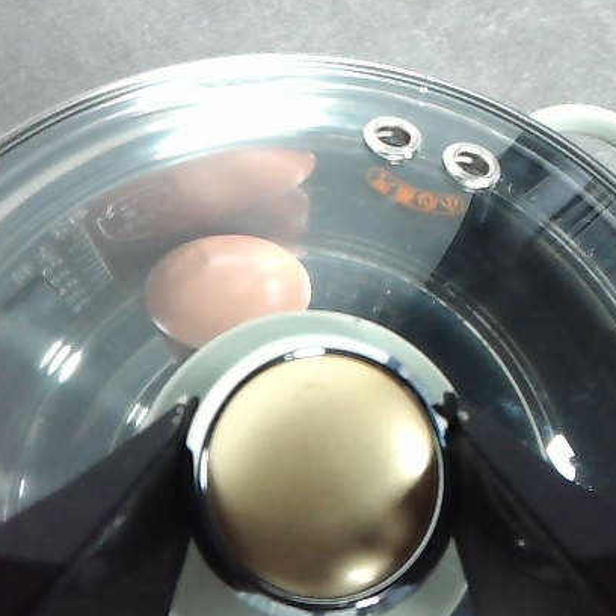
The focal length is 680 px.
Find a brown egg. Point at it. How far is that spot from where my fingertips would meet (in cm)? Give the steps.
Where the fingertips would meet: at (318, 420), depth ≈ 13.3 cm
Brown egg: at (230, 286), depth ≈ 20.6 cm
Forward = object depth − fingertip depth = 20.6 − 13.3 = 7.3 cm
Right of the fingertips ≈ -2.7 cm
Down from the fingertips ≈ -2.6 cm
Distance = √(forward² + right² + down²) = √(7.3² + (-2.7)² + (-2.6)²) = 8.2 cm
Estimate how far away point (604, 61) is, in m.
0.393
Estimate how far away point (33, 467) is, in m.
0.208
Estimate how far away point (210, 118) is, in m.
0.199
